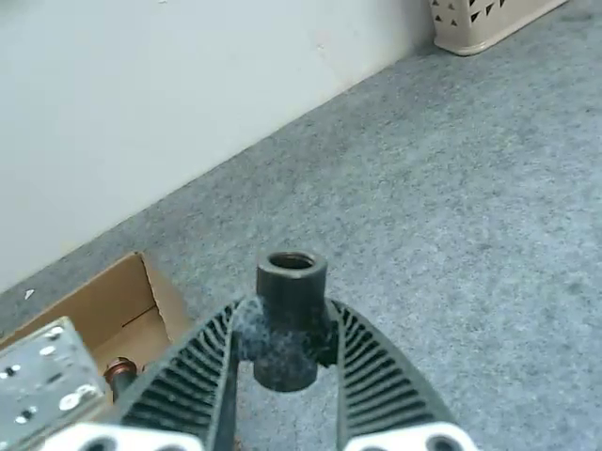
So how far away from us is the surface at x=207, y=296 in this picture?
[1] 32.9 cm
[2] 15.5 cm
1

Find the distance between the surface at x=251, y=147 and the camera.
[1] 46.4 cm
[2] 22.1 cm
1

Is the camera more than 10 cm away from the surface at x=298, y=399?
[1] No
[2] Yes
2

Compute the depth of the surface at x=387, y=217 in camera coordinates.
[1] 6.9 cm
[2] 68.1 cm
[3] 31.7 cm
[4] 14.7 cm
3

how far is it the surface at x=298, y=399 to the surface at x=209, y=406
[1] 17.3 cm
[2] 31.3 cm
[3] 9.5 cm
1

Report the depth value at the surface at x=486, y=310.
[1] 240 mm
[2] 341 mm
1

